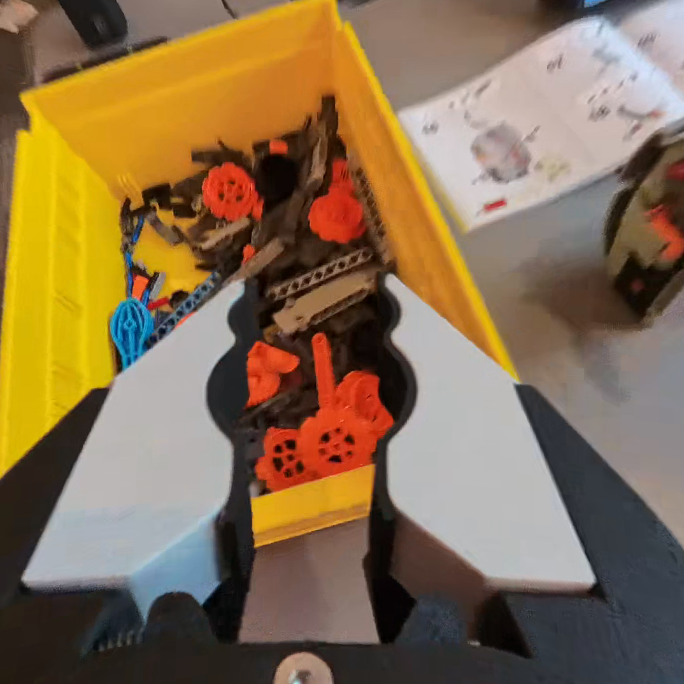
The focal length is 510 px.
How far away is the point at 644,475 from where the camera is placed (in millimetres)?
270

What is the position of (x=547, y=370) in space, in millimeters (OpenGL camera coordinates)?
(117, -16, -300)

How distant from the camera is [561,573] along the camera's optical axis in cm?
6.6

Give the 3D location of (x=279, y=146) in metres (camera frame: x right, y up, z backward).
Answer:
(-0.048, 0.148, -0.380)

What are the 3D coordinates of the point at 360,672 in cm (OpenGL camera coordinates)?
(0.2, -3.3, -5.2)

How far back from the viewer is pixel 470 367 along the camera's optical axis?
10.0cm

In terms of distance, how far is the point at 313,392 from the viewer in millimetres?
292

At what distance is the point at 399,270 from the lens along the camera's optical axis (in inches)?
12.22

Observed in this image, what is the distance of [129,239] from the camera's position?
378 millimetres

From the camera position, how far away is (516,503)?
0.243 ft

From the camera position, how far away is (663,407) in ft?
0.927

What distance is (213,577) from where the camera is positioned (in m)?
0.073
